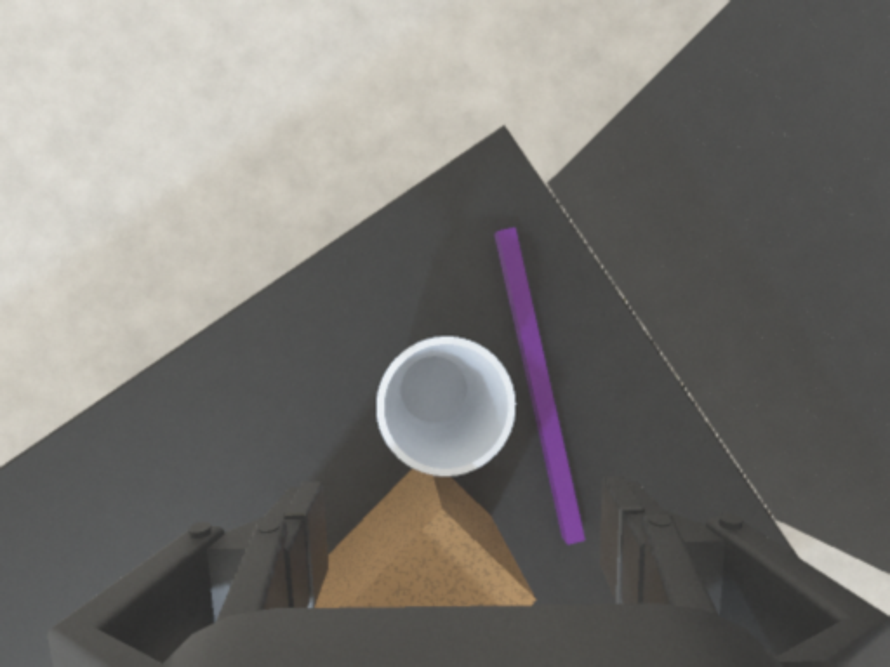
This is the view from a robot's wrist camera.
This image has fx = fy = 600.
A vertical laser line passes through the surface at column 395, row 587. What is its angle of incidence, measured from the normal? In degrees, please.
Around 0°.
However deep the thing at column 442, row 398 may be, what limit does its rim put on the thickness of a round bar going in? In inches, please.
Around 1.9 inches.
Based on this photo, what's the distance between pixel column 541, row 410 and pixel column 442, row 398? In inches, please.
Around 2.0 inches.
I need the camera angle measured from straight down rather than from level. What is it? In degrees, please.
Around 5°.
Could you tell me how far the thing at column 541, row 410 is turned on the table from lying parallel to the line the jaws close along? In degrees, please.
Around 79°.
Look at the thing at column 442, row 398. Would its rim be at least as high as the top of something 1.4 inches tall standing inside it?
Yes.
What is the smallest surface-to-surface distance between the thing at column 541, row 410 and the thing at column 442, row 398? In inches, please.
Around 1.1 inches.
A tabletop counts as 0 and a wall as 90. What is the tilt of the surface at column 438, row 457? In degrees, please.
Around 86°.
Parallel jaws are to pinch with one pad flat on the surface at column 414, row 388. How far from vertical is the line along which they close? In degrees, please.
Around 0°.
